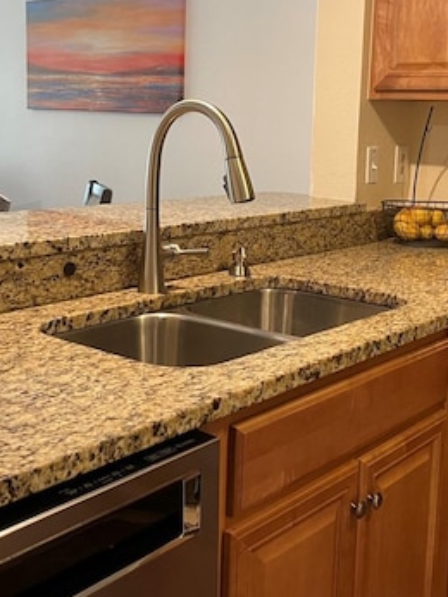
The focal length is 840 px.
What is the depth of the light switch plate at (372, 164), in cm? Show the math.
Edges: (371, 145), (371, 184)
Physical size ~ 12.2 cm
Size in pixels = 184 - 145 = 39 px
Depth = focal length * physical size / size in pixels = 840 * 12.2 / 39 = 262.8 cm
